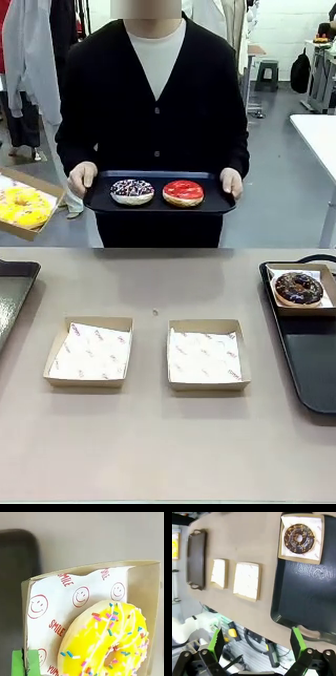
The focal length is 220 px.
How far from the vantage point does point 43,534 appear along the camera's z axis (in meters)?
0.373

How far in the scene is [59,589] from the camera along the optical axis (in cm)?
15.5

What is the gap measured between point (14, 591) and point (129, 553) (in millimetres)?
231

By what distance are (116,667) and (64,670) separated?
4.6cm

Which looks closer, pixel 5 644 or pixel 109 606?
pixel 109 606

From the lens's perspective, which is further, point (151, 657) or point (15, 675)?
point (151, 657)

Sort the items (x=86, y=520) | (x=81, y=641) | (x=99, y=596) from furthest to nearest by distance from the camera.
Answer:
(x=86, y=520) > (x=99, y=596) > (x=81, y=641)

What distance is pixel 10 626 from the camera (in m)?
0.380

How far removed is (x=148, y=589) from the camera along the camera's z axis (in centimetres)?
20.4

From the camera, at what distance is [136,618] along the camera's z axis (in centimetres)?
18.4

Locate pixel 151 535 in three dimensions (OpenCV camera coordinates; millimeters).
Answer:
(148, -118, 445)

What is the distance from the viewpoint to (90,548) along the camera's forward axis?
15.98 inches

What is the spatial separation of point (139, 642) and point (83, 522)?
0.270 m

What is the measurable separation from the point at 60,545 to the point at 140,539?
0.552 ft

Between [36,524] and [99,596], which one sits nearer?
[99,596]

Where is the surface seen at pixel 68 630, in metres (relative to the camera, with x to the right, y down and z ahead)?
(-0.010, 0.027, 0.165)

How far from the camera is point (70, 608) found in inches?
6.50

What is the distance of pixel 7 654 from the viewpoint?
1.275 ft

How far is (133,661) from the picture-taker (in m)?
0.187

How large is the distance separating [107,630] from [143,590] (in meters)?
0.063

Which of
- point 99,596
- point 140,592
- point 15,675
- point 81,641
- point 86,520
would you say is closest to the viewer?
point 15,675

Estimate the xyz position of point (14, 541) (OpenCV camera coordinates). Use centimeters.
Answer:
(-11.0, -8.8, 35.4)

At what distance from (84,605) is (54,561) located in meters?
0.229
